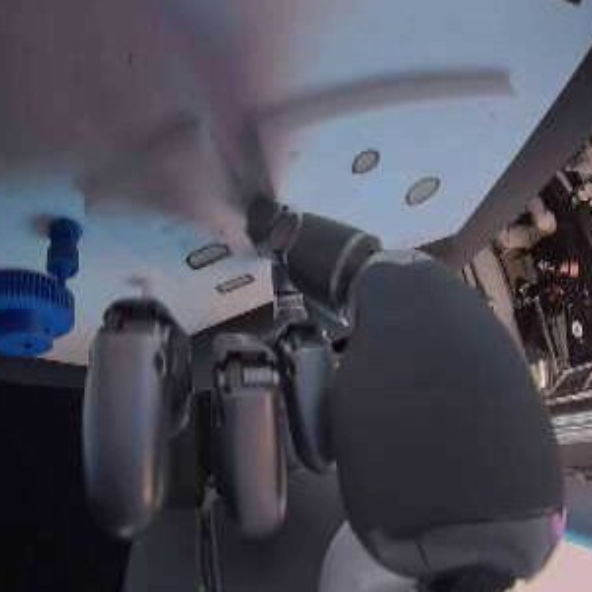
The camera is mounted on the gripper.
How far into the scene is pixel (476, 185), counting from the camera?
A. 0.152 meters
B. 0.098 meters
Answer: A
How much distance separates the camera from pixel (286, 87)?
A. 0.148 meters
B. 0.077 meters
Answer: B
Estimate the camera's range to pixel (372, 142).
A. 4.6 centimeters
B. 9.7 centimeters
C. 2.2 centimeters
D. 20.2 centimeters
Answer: B
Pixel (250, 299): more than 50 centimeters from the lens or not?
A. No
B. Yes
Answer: A
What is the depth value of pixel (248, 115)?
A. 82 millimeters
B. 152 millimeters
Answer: A
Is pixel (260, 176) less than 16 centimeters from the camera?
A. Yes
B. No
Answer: A
